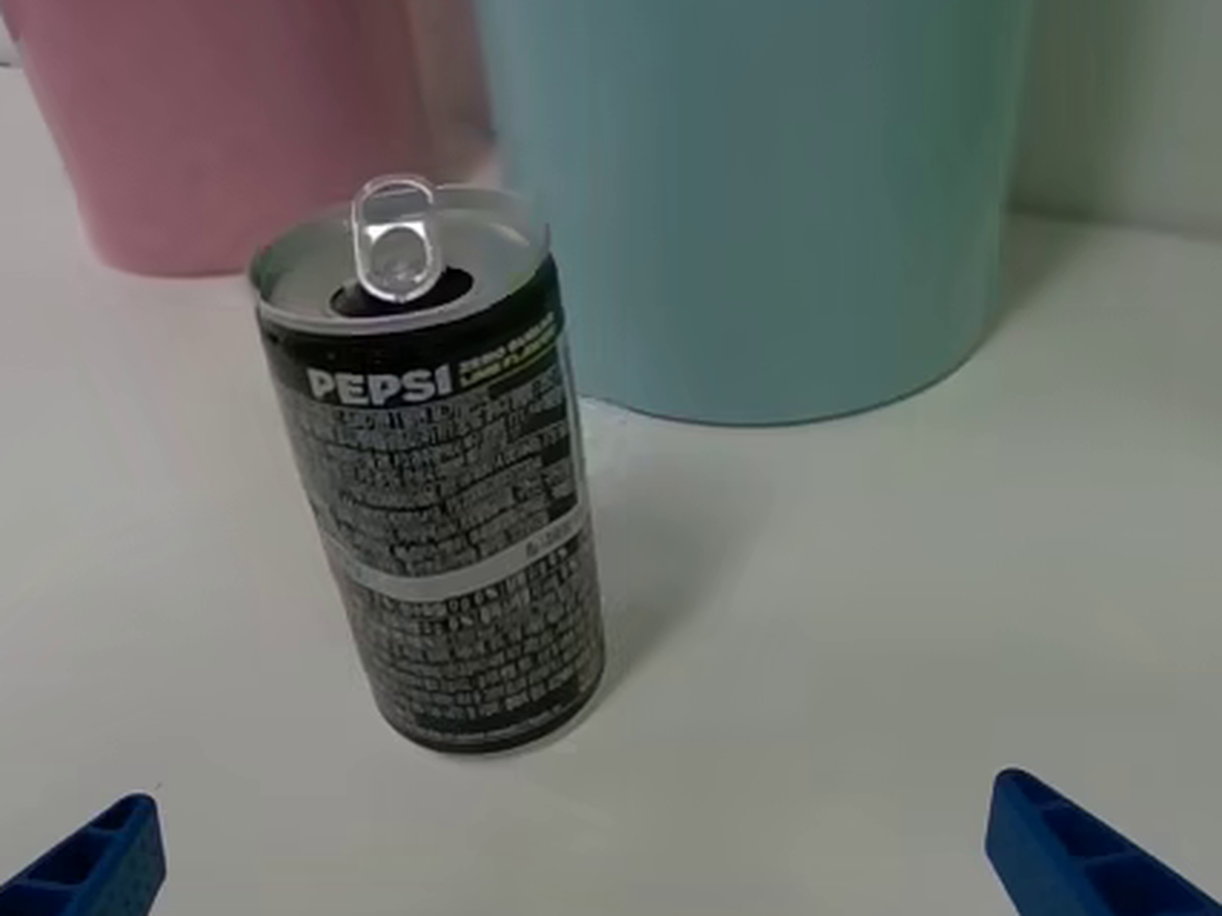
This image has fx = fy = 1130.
Query: I'd like to know the width of the can at (424, 390).
(a) 0.9 inches
(b) 2.0 inches
(c) 3.0 inches
(d) 1.3 inches
Result: b
Query: Estimate the actual length of the can at (424, 390).
(a) 19.5 inches
(b) 9.4 inches
(c) 4.5 inches
Result: c
Query: Depth reading at the can at (424, 390)?
(a) 7.1 inches
(b) 4.5 inches
Result: a
